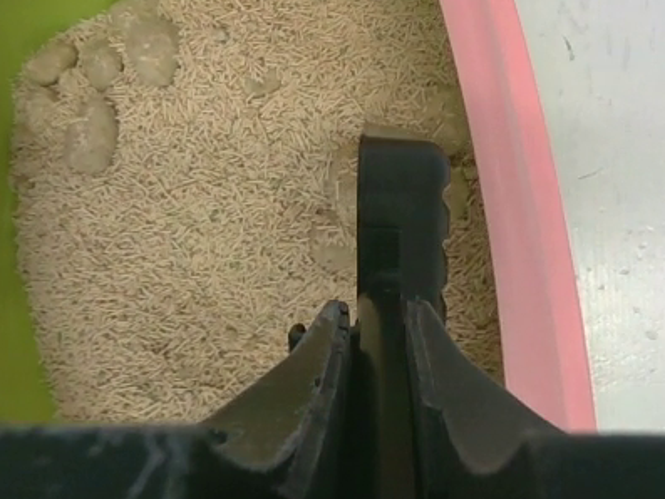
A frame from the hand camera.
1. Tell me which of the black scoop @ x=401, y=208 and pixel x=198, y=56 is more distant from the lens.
Pixel x=198, y=56.
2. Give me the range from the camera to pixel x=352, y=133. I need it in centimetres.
32.2 centimetres.
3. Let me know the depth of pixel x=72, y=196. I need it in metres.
0.338 metres.
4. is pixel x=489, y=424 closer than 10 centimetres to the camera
Yes.
